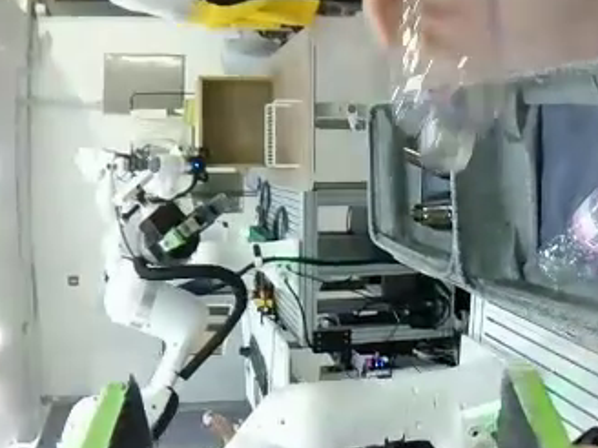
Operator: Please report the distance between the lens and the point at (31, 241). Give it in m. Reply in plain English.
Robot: 4.97 metres or so.
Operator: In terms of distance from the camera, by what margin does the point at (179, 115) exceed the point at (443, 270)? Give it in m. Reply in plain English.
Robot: Close to 4.59 metres.
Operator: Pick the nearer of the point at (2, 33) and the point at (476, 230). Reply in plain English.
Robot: The point at (476, 230) sits closer.
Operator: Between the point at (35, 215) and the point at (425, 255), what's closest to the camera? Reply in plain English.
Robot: Pretty sure it's the point at (425, 255).
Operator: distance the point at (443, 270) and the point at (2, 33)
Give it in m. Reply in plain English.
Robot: The distance is about 4.22 metres.
